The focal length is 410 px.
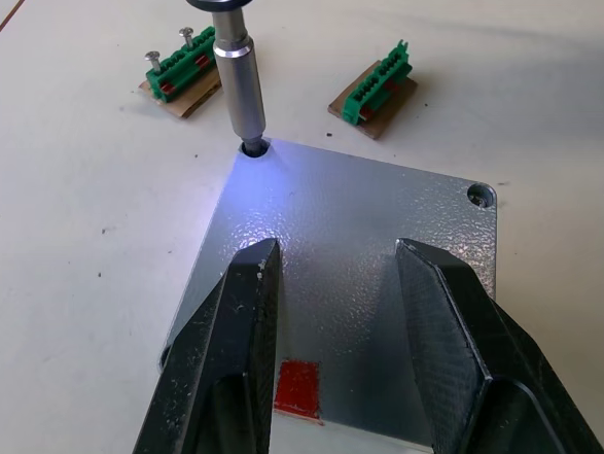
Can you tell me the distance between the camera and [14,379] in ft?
0.458

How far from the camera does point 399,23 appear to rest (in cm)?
23.2

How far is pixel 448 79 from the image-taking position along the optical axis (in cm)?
21.4

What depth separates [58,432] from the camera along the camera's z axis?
0.133m

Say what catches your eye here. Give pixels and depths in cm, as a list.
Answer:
- lid (359, 251): 10.5 cm

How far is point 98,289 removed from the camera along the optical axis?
155mm

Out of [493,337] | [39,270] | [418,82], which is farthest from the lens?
[418,82]

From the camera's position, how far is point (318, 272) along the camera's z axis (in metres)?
0.103

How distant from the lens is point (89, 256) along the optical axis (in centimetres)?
16.1

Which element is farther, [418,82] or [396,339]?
[418,82]

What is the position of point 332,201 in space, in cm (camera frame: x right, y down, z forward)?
(0.8, -0.7, 11.2)

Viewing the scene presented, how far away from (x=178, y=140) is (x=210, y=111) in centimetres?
2.3

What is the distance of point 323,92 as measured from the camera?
0.207 metres

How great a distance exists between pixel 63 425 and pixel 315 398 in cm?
9.9

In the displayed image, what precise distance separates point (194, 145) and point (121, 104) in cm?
4.6

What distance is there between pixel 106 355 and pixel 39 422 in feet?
0.091

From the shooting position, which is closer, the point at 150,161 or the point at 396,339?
the point at 396,339

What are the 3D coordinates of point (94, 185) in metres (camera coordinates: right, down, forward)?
(-0.091, -0.018, 0.176)
